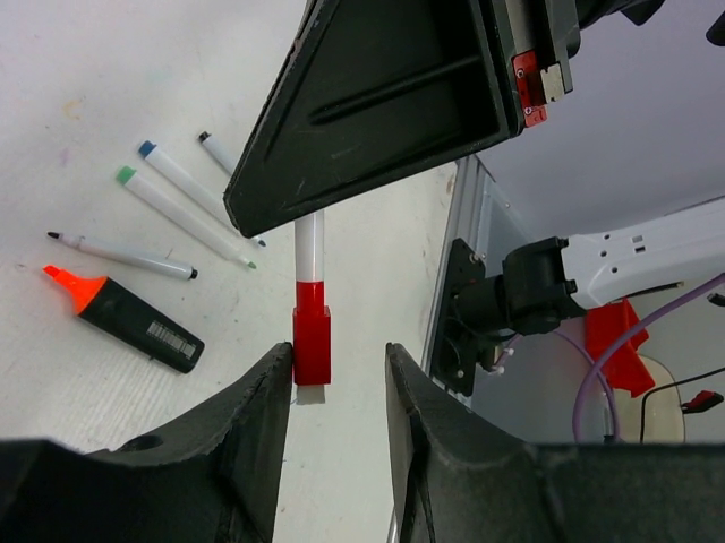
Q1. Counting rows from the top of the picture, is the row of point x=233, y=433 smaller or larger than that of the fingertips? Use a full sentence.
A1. The row number is larger for point x=233, y=433.

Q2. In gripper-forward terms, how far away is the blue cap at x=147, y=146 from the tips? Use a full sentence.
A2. The forward offset of the blue cap at x=147, y=146 from the gripper's fingertips along the gripper's pointing direction is 18.8 centimeters.

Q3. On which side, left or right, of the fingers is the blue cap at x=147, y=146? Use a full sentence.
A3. Compared with the jaws, the blue cap at x=147, y=146 is off to the left.

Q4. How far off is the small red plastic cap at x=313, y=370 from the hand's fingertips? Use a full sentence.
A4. From the end effector fingertips to the small red plastic cap at x=313, y=370 it is 1.3 centimeters.

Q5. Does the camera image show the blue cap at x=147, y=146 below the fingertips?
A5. No.

